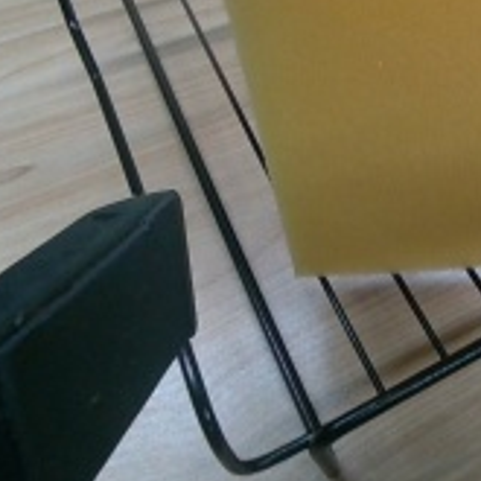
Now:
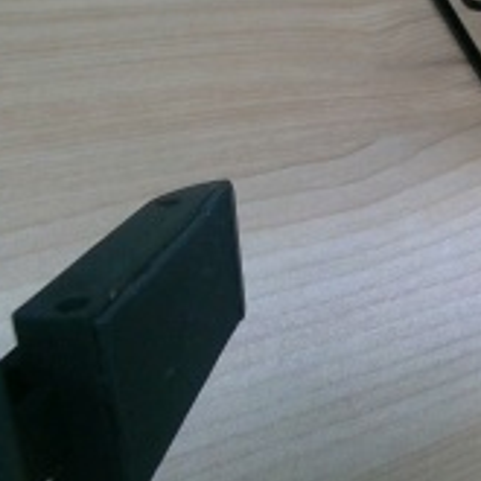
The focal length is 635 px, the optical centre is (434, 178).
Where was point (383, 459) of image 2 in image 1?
out of view
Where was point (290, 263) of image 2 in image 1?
out of view
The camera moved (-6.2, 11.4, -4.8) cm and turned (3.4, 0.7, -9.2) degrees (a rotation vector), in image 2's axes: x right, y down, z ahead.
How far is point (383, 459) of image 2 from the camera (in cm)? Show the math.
Match in image 1: out of view, so can't triangulate
Depth ≈ 14.0 cm
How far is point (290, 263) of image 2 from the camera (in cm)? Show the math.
Match in image 1: out of view, so can't triangulate
Depth ≈ 16.5 cm
